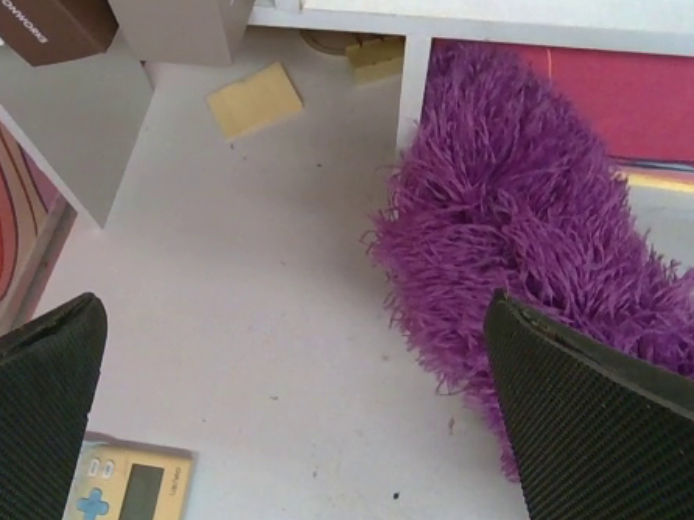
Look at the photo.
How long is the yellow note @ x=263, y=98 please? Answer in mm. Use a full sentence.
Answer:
Judging from the image, the yellow note @ x=263, y=98 is about 76 millimeters long.
